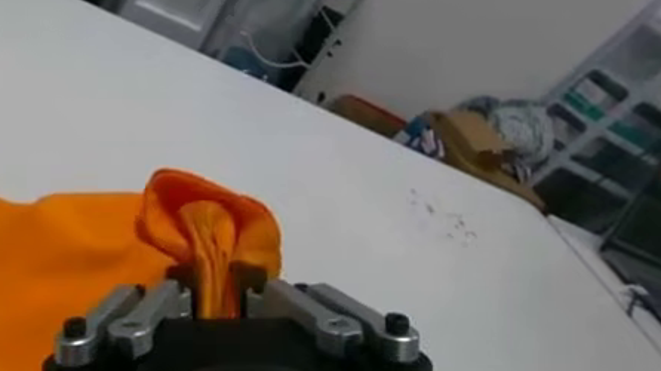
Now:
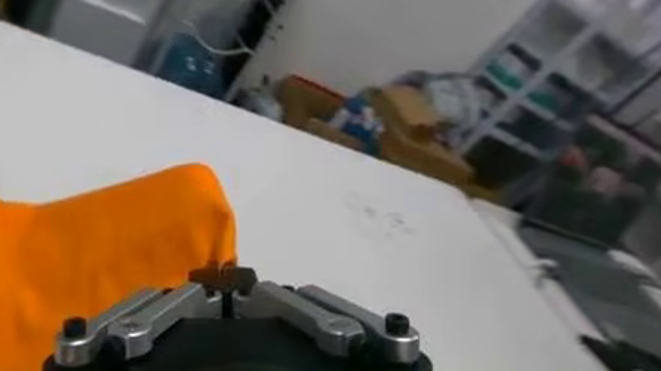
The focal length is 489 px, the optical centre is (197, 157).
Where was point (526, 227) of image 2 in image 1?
[611, 250]
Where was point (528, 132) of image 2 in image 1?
[610, 168]
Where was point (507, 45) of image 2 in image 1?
[588, 72]
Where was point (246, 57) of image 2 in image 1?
[302, 71]
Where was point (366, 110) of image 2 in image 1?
[427, 133]
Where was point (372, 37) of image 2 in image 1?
[436, 59]
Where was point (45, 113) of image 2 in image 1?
[92, 72]
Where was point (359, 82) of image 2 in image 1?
[420, 106]
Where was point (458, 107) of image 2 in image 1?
[529, 136]
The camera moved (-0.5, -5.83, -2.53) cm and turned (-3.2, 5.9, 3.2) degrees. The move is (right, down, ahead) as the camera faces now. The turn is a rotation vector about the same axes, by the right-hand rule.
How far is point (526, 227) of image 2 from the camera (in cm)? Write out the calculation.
In image 1: (611, 250)
Lens distortion: small
Corrected for the turn = (611, 250) rotated by (3.2, -5.9, -3.2) degrees = (532, 196)
Shift in y = 196 - 227 = -31 px
Pixels from centre = 196 - 157 = 39 px
Depth = (focal length * move down - pixels from centre * move ahead) / shift = (489 * (-5.83) - 39 * (-2.53)) / (-31) = (-2850.87 - (-98.67)) / (-31) = -2752.2 / (-31) = 88.8 cm
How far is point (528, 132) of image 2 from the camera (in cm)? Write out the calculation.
In image 1: (610, 168)
Lens distortion: too large to triangulate
Depth by eye: about 254.9 cm
